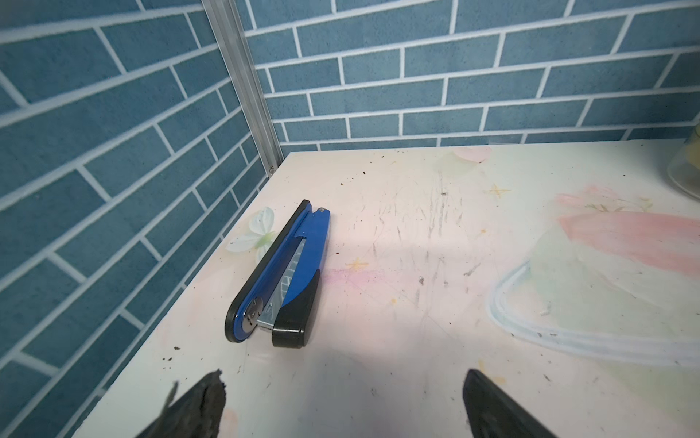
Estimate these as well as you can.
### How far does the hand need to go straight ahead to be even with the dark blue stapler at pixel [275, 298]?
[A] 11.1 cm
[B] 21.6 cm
[A] 11.1 cm

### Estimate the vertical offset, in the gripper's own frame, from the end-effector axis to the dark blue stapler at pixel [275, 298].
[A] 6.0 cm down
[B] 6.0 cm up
[A] 6.0 cm down

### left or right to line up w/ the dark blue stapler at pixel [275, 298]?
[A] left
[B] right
[A] left

